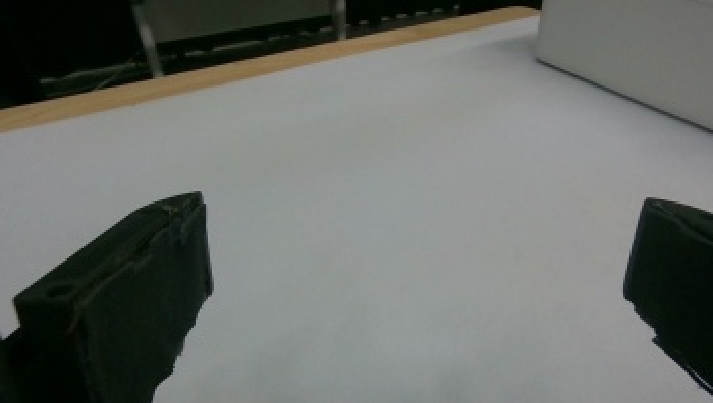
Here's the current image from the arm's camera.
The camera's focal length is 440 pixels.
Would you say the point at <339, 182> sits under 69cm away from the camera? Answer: yes
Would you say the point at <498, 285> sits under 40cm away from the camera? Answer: yes
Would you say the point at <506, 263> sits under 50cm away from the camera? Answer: yes
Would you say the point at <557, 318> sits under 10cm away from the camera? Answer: no
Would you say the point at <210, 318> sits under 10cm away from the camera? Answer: no
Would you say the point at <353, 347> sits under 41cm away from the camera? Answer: yes
